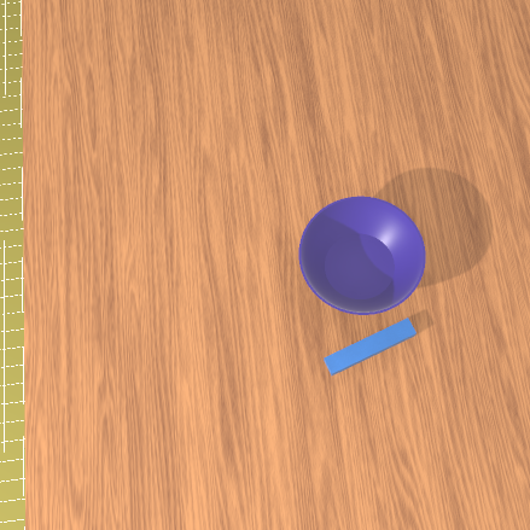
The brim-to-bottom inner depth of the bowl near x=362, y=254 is 0.028 m.
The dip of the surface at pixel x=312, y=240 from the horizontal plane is 57°.
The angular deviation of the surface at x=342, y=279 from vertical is 90°.
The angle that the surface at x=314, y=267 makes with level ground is 52°.
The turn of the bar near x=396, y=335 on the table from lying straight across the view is 25°.
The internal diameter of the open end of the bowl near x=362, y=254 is 0.095 m.
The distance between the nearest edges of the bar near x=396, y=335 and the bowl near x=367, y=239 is 0.018 m.
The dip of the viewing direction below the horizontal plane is 70°.
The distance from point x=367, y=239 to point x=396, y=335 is 0.084 m.
